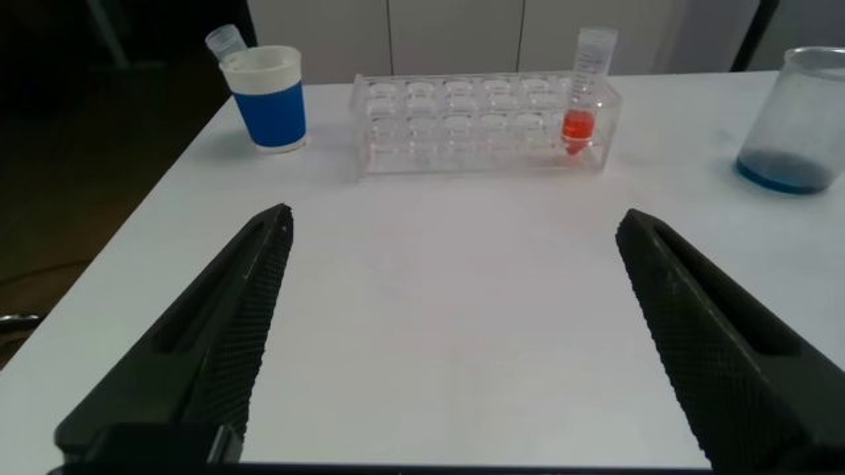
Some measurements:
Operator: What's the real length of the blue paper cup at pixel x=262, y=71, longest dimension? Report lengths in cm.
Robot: about 10.7 centimeters
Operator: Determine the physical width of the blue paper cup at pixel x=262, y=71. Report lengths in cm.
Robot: about 6.4 centimeters
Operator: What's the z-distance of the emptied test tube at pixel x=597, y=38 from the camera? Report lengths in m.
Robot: about 0.345 meters
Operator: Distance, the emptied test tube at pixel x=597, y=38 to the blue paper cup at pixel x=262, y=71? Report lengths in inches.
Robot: about 11.6 inches
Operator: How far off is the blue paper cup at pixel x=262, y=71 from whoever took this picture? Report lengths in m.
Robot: about 0.395 meters
